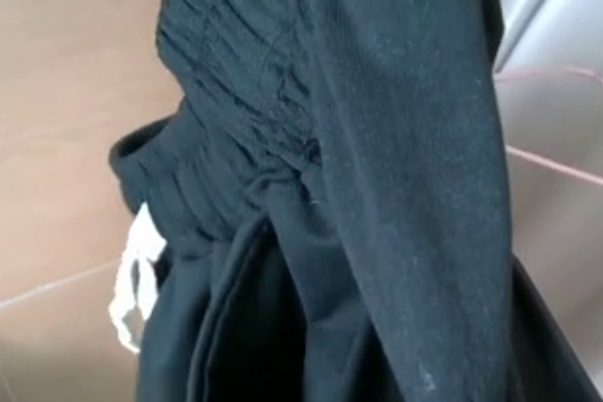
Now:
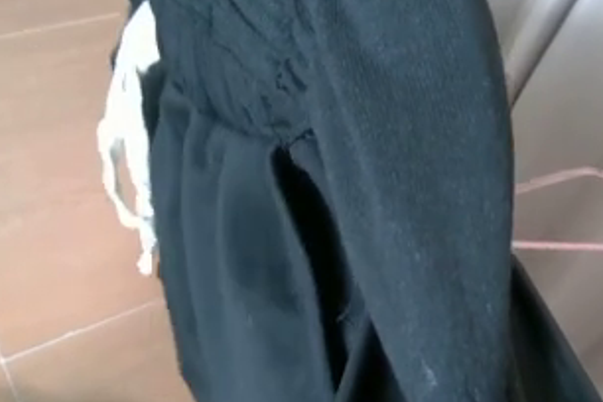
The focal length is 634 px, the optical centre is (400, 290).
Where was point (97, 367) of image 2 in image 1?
[75, 320]
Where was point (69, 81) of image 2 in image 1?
[40, 20]
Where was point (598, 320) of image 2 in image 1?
[585, 280]
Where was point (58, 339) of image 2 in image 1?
[34, 292]
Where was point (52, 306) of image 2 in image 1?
[27, 257]
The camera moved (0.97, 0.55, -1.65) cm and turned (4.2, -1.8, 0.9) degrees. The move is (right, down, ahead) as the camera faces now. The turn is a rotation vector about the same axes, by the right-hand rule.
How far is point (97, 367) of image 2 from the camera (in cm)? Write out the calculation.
Match in image 1: (75, 320)
Lens distortion: small
With the camera's turn undone = (75, 320) rotated by (-4.2, 1.8, -0.9) degrees = (99, 371)
Parallax in y = 371 - 367 = 4 px, too small to triangulate
Depth by eye ≈ 127.2 cm
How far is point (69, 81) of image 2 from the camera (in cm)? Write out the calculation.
Match in image 1: (40, 20)
Lens distortion: too large to triangulate
Depth by eye ≈ 157.7 cm
